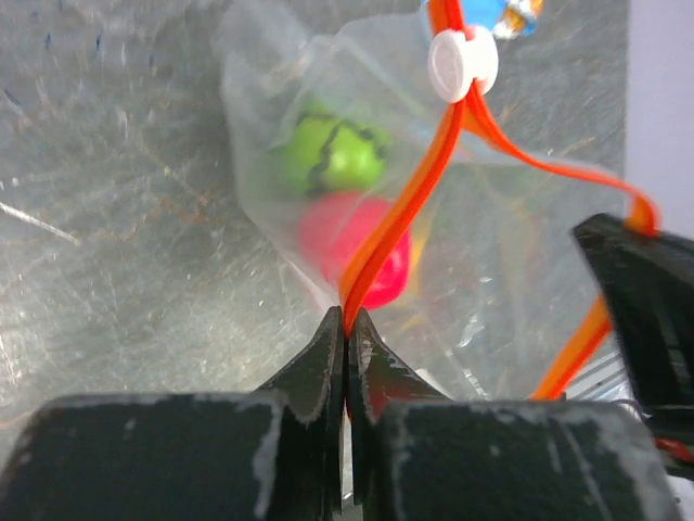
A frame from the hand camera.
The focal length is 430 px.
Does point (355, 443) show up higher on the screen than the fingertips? no
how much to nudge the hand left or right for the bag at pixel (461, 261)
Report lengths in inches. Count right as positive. 4.9
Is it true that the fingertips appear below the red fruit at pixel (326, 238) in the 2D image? yes
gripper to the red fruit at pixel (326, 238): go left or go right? left
